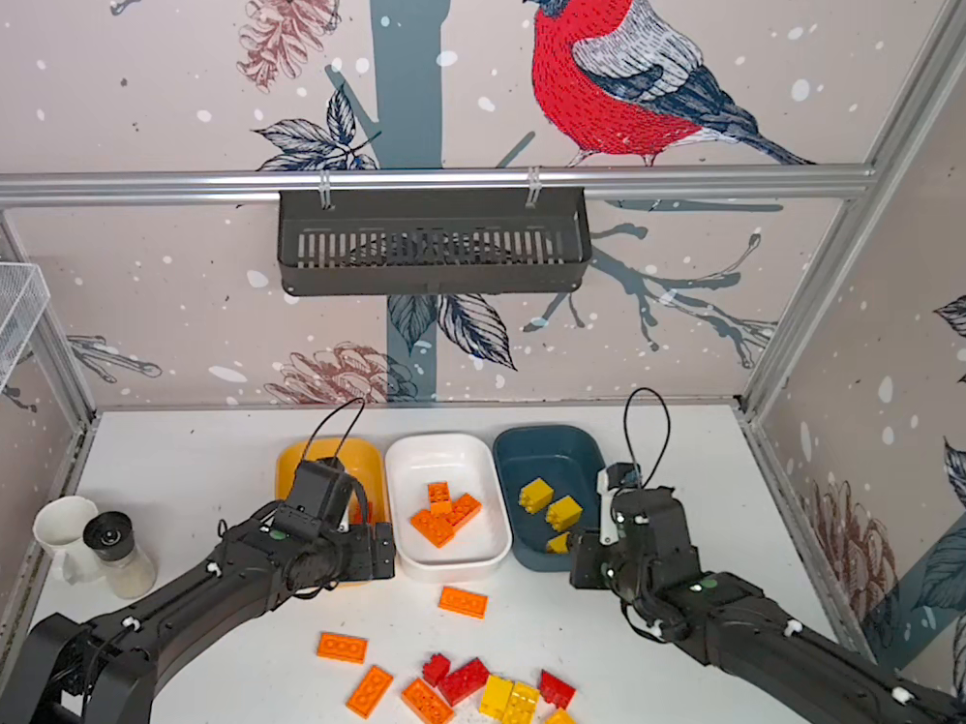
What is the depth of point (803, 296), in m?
1.089
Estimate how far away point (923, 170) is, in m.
0.885
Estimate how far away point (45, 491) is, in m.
1.179
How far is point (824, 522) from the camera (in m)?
1.081
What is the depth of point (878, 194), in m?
0.940
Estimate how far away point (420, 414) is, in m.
1.282
